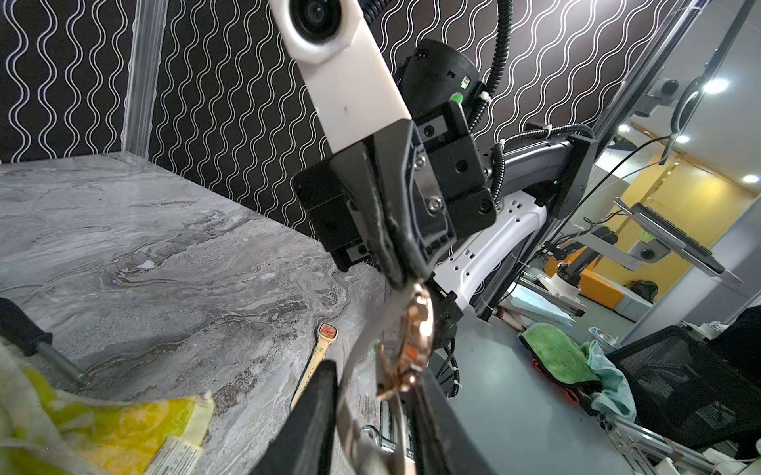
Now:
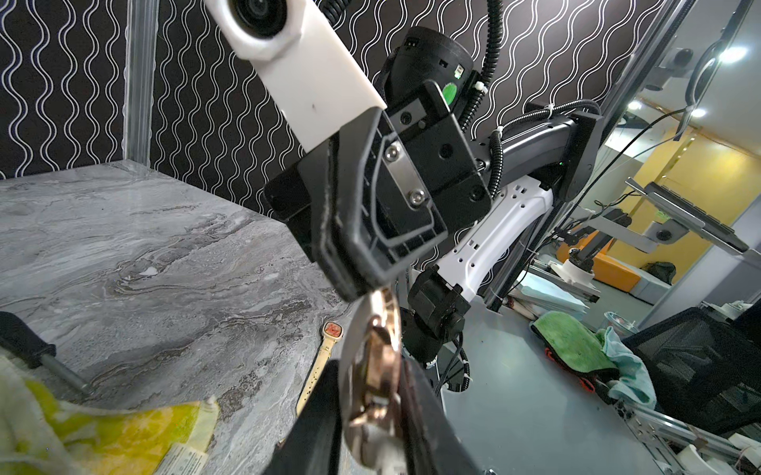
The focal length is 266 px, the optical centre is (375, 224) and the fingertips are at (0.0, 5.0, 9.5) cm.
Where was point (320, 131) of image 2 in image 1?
[351, 135]
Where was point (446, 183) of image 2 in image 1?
[459, 194]
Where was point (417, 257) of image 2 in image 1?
[437, 258]
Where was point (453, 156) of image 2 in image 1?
[467, 171]
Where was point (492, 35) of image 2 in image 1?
[499, 54]
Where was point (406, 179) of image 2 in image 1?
[426, 187]
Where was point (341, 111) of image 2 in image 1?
[373, 118]
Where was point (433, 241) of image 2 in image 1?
[447, 246]
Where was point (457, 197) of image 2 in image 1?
[467, 208]
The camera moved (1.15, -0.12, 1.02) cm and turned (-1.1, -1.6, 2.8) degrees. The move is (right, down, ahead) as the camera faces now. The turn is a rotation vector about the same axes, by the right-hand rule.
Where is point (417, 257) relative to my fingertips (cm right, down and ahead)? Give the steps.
Match in image 1: (437, 258)
Lens distortion: small
With the camera's turn undone = (437, 258) rotated by (1.1, 1.6, -2.8) degrees = (446, 250)
Disparity in x = 446 − 417 = 29 px
Pixels from centre = 446 − 375 = 71 px
Depth = (focal length × move right − pixels from centre × move ahead) ÷ disparity = (266 × 1.15 − 71 × 1.02) ÷ 29 = (305.9 − 72.42) ÷ 29 = 233.48 ÷ 29 = 8.1 cm
Right of the camera = (x − centre x) × depth ÷ focal length = (417 − 375) × 8.1 ÷ 266 = 1.3 cm
Down from the camera = (y − centre y) × depth ÷ focal length = (257 − 224) × 8.1 ÷ 266 = 1.0 cm
From the fingertips = (right, down, depth) − fingertips = (1.3, 1.0, 8.1) − (0.0, 5.0, 9.5) = (1.3, -4.0, -1.4) cm
If I closed now, would that point be between the fingertips? no
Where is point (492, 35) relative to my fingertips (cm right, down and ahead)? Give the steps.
Match in image 1: (499, 54)
Lens distortion: small
With the camera's turn undone = (499, 54) rotated by (1.1, 1.6, -2.8) degrees = (501, 38)
Disparity in x = 501 − 492 = 9 px, too small to triangulate
Depth ≈ 18.9 cm
Right of the camera ≈ 8.4 cm
Down from the camera ≈ -12.6 cm
From the fingertips = (right, down, depth) − fingertips = (8.4, -12.6, 18.9) − (0.0, 5.0, 9.5) = (8.4, -17.6, 9.4) cm
If I closed now, would that point be between the fingertips? no
